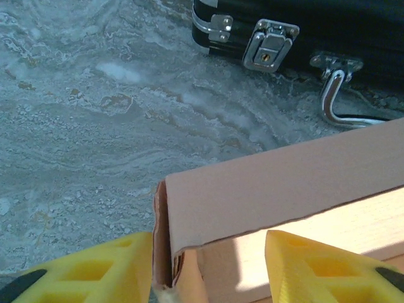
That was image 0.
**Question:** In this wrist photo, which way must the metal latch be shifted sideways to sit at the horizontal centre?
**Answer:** left

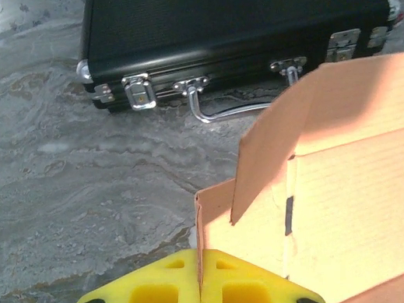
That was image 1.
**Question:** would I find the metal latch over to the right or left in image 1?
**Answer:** left

